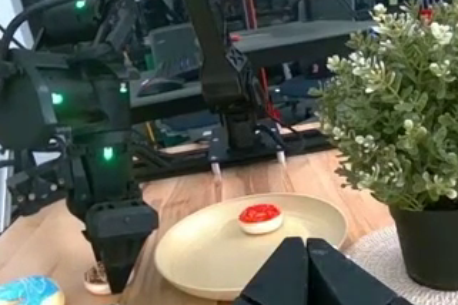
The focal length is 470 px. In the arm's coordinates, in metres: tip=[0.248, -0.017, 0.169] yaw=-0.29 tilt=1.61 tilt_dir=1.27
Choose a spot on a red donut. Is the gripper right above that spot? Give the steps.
Red donut: pixel (260, 217)
Going straight down, the gripper lands: below the picture
Error right in the picture ≈ -0.041 m
Error up in the picture ≈ 0.387 m
Picture right, in the arm's axes = (cos(yaw), sin(yaw)) = (cos(-0.29), sin(-0.29)) = (0.958, -0.286)
Picture up, in the arm's axes = (-sin(yaw), cos(yaw)) = (0.286, 0.958)
Move = error right × picture right + error up × picture up = -0.041 × (0.958, -0.286) + 0.387 × (0.286, 0.958) = (0.071, 0.382) m
Target = tip + move = (0.248, -0.017) + (0.071, 0.382) = (0.319, 0.365) m
Length of the move = √(0.071² + 0.382²) = 0.389 m
Lined up (within 0.02 m)? 0.389 ≥ 0.02, so no
